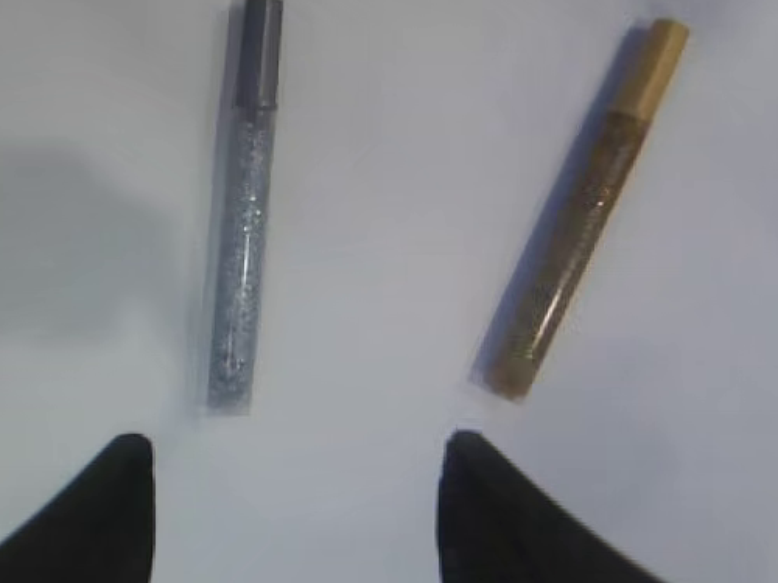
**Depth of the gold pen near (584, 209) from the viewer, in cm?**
around 24.1 centimetres

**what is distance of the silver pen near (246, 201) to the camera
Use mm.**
around 233 millimetres

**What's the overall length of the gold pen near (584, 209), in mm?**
around 126 millimetres

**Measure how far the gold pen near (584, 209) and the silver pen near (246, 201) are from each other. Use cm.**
around 10.6 centimetres

